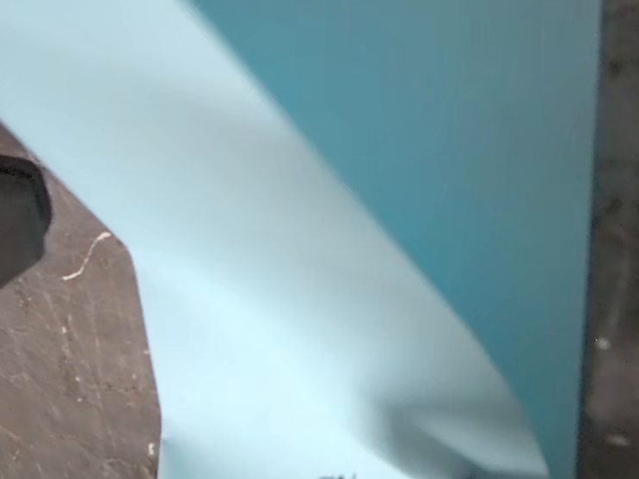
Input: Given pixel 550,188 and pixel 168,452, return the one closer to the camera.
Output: Pixel 550,188.
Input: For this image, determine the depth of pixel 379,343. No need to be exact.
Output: 10cm.
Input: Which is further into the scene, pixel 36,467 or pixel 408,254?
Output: Pixel 36,467.
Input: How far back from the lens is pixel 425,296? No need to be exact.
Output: 9cm.
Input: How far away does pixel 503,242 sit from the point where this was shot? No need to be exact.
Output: 8cm.
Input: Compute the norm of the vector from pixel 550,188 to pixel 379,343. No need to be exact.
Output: 4cm.
